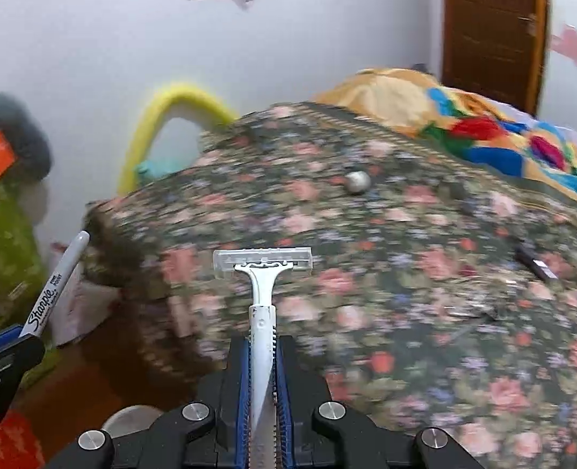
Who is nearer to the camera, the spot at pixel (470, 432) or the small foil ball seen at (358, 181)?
spot at pixel (470, 432)
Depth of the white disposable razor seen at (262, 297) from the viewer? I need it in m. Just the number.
0.129
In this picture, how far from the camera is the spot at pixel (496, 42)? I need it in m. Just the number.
1.899
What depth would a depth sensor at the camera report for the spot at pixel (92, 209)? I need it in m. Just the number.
0.617
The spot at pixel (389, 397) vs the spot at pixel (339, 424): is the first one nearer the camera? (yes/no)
no
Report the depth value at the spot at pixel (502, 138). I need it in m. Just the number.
0.601
